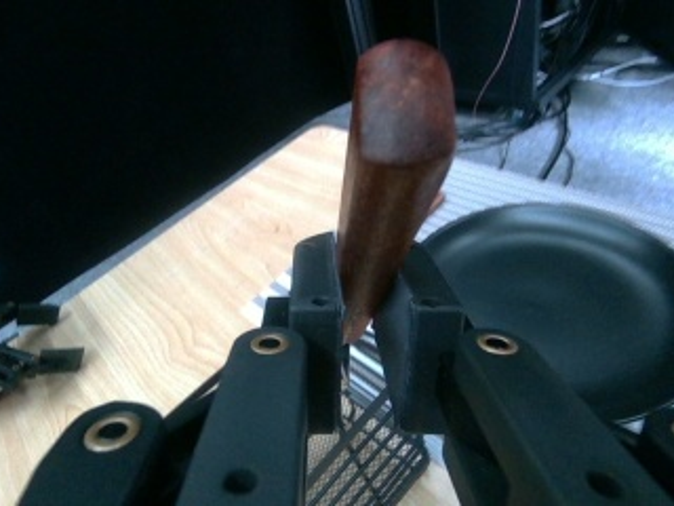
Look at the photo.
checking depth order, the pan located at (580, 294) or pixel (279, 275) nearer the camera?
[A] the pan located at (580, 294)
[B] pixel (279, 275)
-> A
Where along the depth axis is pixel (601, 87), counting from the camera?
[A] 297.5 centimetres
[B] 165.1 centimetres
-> B
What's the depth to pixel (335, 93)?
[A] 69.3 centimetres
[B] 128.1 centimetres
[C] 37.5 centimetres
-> B
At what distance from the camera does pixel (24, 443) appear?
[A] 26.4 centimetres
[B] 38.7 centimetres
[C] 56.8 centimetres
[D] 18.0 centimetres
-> B
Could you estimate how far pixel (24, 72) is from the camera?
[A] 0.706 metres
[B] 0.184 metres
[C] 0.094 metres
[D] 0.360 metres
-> A
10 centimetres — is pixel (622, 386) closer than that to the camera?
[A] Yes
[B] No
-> B
